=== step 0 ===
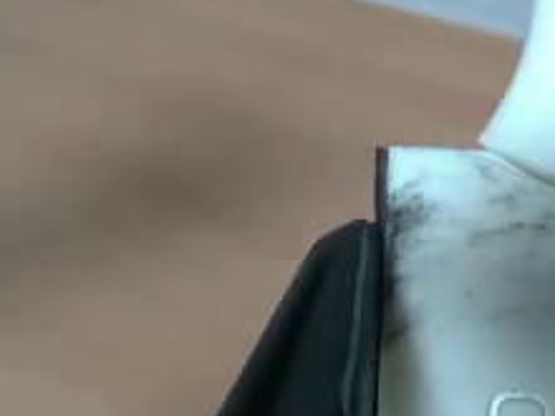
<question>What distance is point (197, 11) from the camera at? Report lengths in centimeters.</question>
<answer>94.3</answer>
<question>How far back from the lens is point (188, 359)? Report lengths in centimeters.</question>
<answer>56.5</answer>
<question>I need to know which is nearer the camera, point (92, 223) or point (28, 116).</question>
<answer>point (92, 223)</answer>
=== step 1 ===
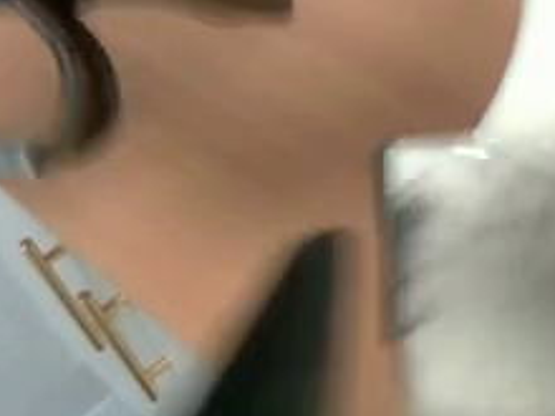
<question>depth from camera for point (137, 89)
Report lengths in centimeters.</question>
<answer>66.9</answer>
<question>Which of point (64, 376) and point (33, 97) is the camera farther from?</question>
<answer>point (64, 376)</answer>
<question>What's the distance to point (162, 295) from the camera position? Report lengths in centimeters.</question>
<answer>51.1</answer>
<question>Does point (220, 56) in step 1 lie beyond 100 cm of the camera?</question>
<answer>No.</answer>
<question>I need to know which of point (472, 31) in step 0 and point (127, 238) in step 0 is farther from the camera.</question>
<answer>point (472, 31) in step 0</answer>
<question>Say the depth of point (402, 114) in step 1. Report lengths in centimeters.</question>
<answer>57.6</answer>
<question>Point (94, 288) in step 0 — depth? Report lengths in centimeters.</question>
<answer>64.3</answer>
